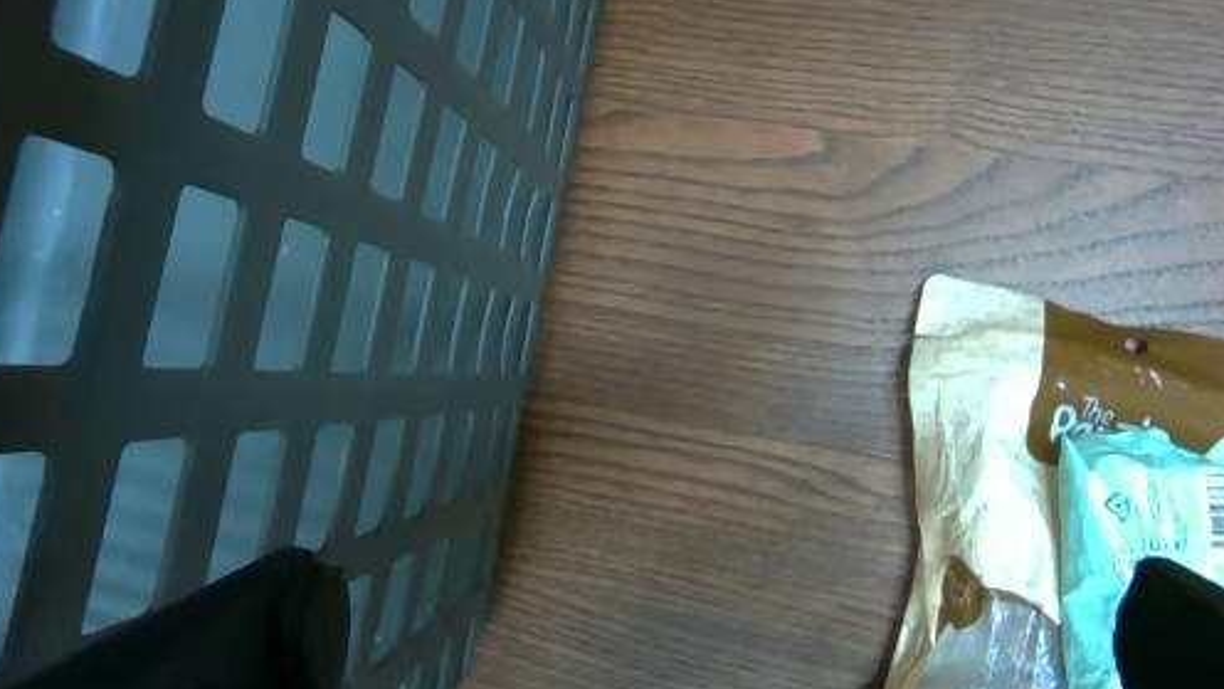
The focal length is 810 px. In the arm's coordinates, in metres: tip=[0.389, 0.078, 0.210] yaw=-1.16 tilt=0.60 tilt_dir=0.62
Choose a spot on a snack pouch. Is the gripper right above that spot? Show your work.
Snack pouch: at (1035, 374)
Going straight down, the gripper lands at: (791, 472)
Gap right in the picture ≈ 0.085 m
Gap up in the picture ≈ 0.036 m
Picture right, in the arm's axes = (cos(yaw), sin(yaw)) = (cos(-1.16), sin(-1.16)) = (0.399, -0.917)
Picture up, in the arm's axes = (-sin(yaw), cos(yaw)) = (0.917, 0.399)
Move = gap right * picture right + gap up * picture up = 0.085 * (0.399, -0.917) + 0.036 * (0.917, 0.399) = (0.067, -0.064) m
Goal = tip + move = (0.389, 0.078) + (0.067, -0.064) = (0.456, 0.014) m
Distance to move = sqrt(0.067^2 + (-0.064)^2) = 0.093 m
Lined up (within 0.02 m)? 0.093 >= 0.02, so no
